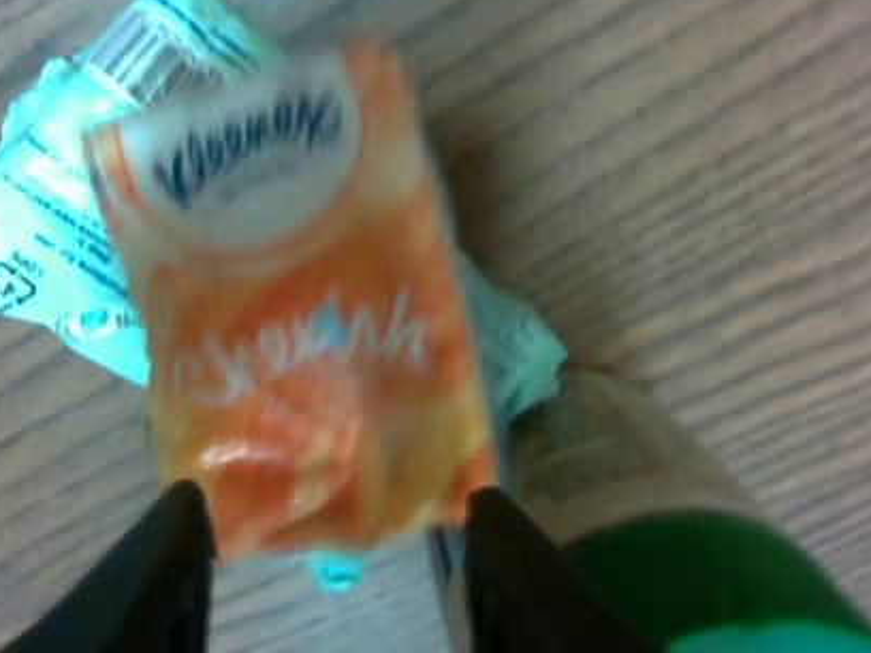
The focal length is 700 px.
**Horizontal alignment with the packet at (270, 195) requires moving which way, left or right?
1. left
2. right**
1.

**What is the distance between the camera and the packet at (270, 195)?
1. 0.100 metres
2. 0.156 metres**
1.

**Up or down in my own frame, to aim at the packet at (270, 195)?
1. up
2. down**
1.

